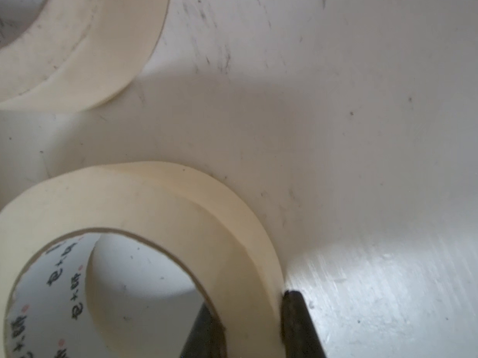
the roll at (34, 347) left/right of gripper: Left.
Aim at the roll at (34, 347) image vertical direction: Down.
